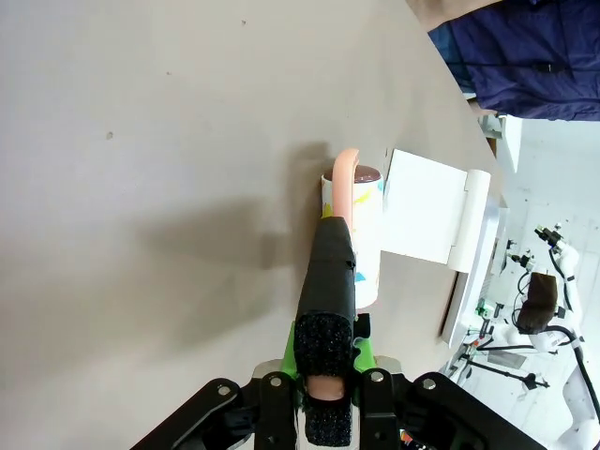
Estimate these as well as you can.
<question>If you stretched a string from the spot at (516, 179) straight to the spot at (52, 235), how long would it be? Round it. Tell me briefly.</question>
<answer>Looks like 398 centimetres.</answer>
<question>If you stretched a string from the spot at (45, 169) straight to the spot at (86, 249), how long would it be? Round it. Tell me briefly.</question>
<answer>Looks like 4 centimetres.</answer>
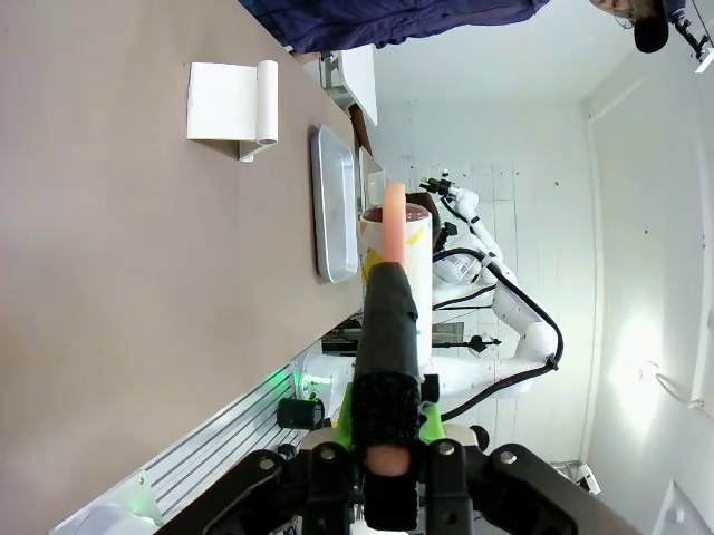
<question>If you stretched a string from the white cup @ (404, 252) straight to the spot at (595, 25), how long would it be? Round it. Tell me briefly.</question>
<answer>Looks like 313 centimetres.</answer>
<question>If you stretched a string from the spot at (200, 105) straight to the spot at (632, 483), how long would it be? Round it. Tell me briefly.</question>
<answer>Looks like 369 centimetres.</answer>
